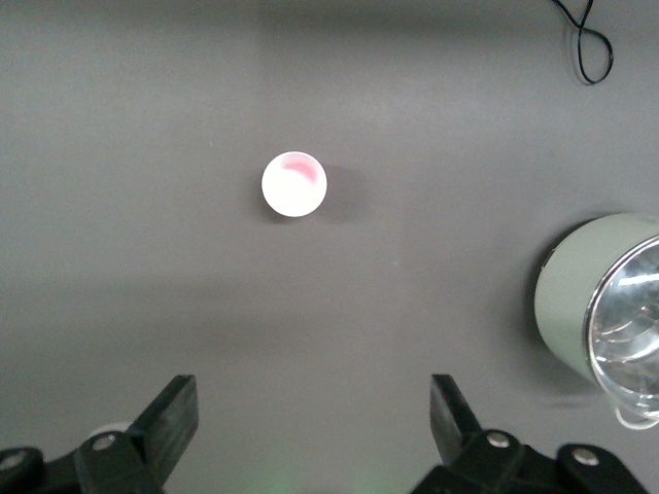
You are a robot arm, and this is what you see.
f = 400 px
> Camera-to-spot at [640, 110] range? Use a full sentence.
From the viewpoint of this photo, the spot at [640, 110] is 560 millimetres away.
> How far is the spot at [640, 110] away from the spot at [69, 199]? Use a full sentence.
Taking depth into account, the spot at [640, 110] and the spot at [69, 199] are 809 millimetres apart.
> How far does the spot at [267, 23] lie from the point of view of this shot? Use a full sentence.
The range from the camera to the spot at [267, 23] is 512 millimetres.
> Give me the range from the camera to the spot at [30, 126]. Use a full sentence.
In this image, the depth of the spot at [30, 126] is roughly 521 millimetres.
> Length of the straight line joining the spot at [267, 23] and the spot at [562, 466]? Use a full sentence.
Taking depth into account, the spot at [267, 23] and the spot at [562, 466] are 558 millimetres apart.
